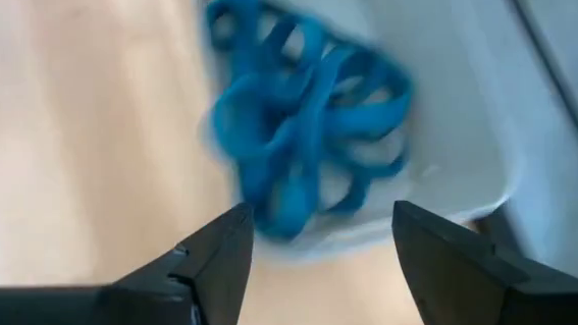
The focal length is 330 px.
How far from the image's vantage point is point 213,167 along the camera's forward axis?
218mm

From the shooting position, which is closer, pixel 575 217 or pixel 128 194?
pixel 128 194

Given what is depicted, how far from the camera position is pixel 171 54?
0.23 m

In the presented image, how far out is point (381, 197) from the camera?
22.0 cm

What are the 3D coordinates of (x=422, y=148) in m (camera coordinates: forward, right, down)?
(0.226, 0.091, -0.010)

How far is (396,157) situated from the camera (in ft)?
0.77

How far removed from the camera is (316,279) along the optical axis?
21.6 centimetres

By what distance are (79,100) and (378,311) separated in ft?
0.78

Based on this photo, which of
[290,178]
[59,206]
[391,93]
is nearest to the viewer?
[290,178]

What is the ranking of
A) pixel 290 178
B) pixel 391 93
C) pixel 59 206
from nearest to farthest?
pixel 290 178 → pixel 59 206 → pixel 391 93

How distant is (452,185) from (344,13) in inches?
5.91

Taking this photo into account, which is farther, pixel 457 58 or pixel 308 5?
pixel 308 5

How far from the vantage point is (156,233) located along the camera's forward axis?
0.20 m

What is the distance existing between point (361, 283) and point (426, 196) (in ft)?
0.24

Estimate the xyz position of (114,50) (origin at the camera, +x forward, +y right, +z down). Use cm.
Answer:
(22.2, -11.7, -7.5)

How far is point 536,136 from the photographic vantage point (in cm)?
26.4

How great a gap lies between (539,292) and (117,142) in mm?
220

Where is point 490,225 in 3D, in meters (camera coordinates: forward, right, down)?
(0.230, 0.140, 0.044)

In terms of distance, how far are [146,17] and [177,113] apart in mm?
73

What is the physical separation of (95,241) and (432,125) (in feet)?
0.73

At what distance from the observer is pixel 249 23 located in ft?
0.63

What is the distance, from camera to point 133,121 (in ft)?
0.70
